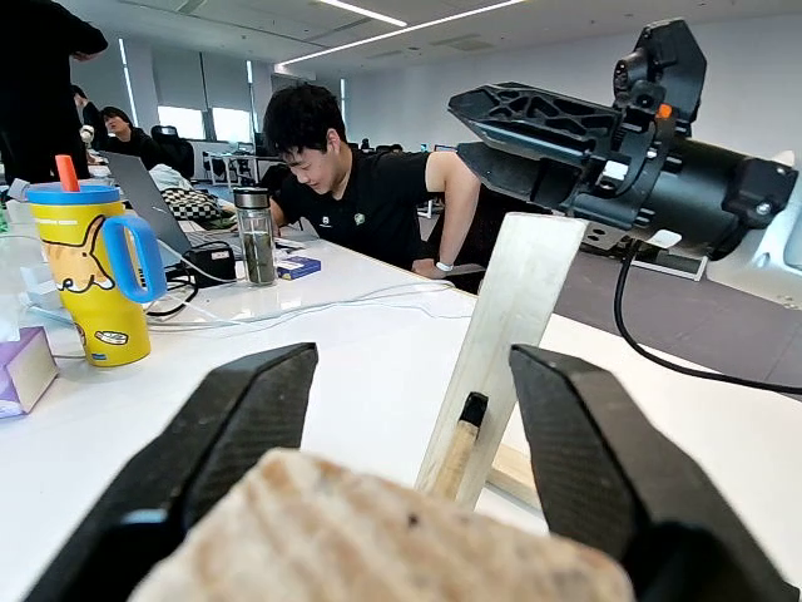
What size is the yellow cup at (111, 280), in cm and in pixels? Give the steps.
Real size ~ 20.3 cm
Edges: (81, 188), (137, 359)
Apparent size = sqrt((137 - 81)**2 + (359 - 188)**2) = 180 px
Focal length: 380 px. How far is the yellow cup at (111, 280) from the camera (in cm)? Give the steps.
Distance = focal length * real size / apparent size = 380 * 20.3 / 180 = 42.9 cm
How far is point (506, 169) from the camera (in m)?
0.222
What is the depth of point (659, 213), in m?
0.177
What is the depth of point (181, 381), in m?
0.448
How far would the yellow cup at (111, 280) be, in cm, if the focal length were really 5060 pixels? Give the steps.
Distance = focal length * real size / apparent size = 5060 * 20.3 / 180 = 570.7 cm
